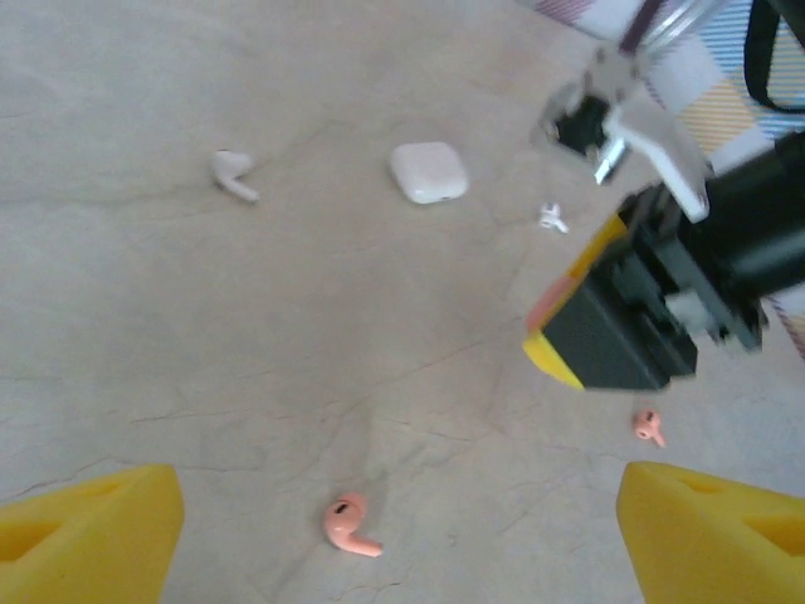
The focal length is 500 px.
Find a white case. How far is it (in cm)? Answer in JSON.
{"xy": [428, 171], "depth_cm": 34.1}
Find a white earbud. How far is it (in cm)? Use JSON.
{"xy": [233, 174], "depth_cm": 26.8}
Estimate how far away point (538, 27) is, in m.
0.622
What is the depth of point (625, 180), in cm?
55.3
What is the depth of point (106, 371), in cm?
20.1
